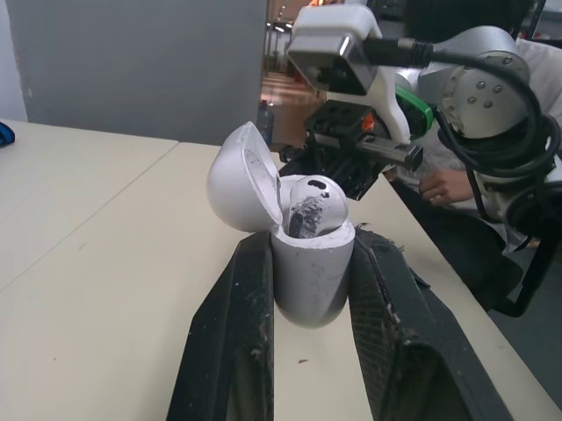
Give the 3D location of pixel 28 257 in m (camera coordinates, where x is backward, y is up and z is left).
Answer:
(-0.289, -0.042, 0.213)

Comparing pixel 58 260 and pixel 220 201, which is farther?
pixel 58 260

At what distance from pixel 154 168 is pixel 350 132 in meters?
0.387

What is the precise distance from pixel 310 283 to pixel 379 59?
12.1 cm

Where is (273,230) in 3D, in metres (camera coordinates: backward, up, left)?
(-0.084, -0.005, 0.002)

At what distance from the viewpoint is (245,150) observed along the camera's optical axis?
3.47 inches

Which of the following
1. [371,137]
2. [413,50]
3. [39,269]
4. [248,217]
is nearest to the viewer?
[248,217]

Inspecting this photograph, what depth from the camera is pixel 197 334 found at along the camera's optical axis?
0.063 meters

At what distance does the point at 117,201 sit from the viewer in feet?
1.317

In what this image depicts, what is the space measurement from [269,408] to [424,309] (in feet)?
0.113

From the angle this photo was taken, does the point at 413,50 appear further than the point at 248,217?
Yes

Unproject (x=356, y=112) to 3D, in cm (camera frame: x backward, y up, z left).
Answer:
(-19.7, 5.4, -4.3)

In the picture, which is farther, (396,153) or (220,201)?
(396,153)

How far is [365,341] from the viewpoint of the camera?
0.236 feet

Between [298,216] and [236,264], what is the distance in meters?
0.019

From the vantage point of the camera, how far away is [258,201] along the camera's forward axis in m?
0.083

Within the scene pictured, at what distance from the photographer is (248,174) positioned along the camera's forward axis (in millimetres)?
83

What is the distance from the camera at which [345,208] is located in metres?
0.084

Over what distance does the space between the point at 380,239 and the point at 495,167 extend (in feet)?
0.745

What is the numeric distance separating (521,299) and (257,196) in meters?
1.042

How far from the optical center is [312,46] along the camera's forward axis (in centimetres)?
15.8

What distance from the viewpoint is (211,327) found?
6.3 centimetres

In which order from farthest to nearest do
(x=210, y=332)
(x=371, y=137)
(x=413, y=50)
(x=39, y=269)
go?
(x=39, y=269)
(x=371, y=137)
(x=413, y=50)
(x=210, y=332)
